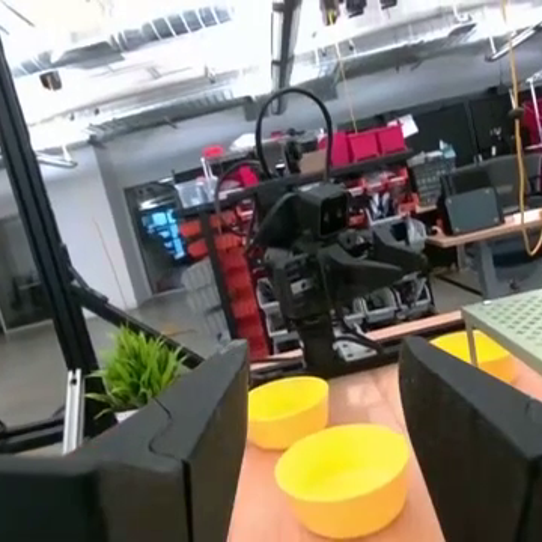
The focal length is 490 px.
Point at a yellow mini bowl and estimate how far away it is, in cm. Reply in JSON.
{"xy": [339, 471], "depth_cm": 46.3}
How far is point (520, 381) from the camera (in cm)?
58.1
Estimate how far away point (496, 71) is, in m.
4.744
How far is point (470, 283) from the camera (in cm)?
388.1
